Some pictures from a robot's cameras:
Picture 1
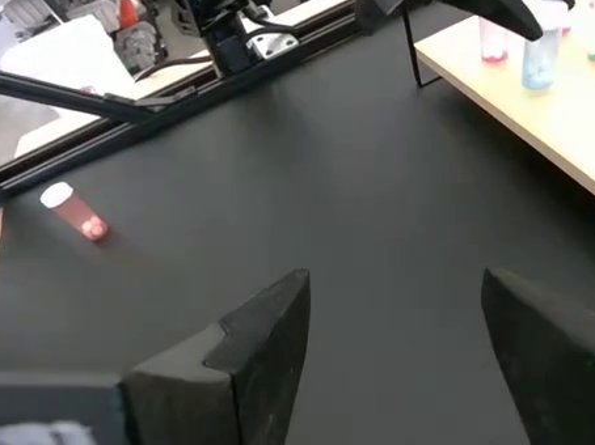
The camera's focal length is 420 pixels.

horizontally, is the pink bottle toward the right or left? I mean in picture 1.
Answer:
Left.
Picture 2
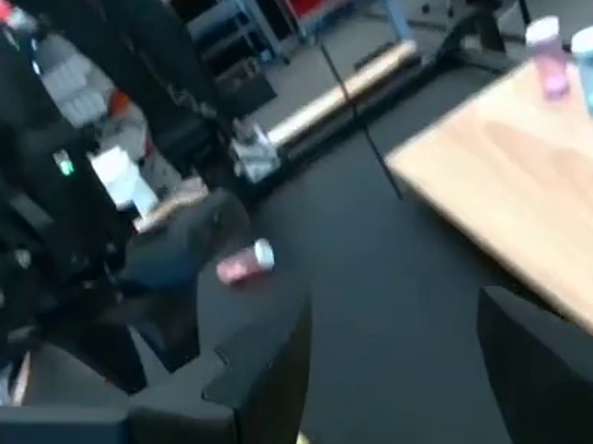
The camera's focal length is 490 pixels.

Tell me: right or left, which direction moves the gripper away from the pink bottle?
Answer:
Left.
